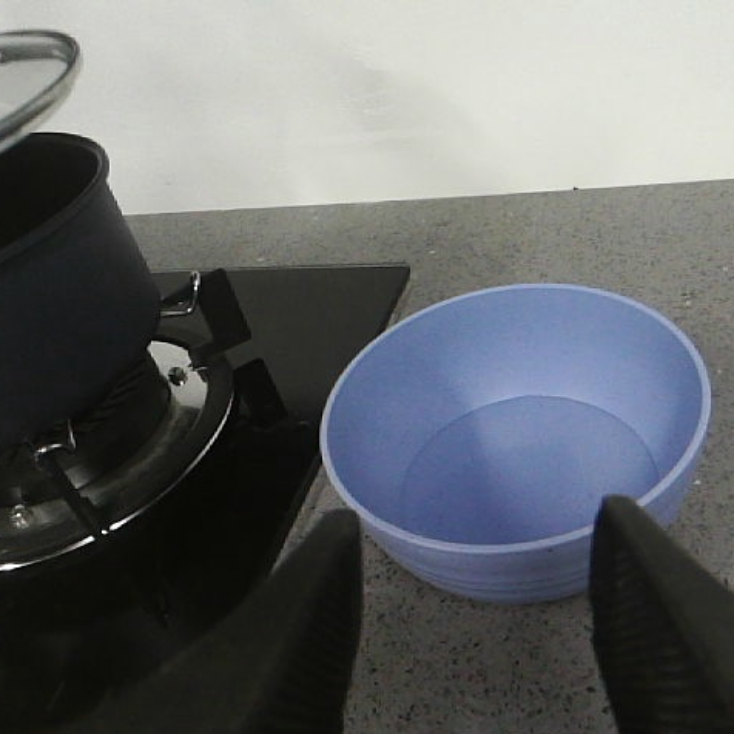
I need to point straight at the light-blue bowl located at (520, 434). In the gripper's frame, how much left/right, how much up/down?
0.9 inches to the right and 3.5 inches down
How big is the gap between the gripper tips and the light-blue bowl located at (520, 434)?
9.5 inches
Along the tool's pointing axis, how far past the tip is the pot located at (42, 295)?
7.8 inches
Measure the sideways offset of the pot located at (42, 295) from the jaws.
6.8 inches to the left
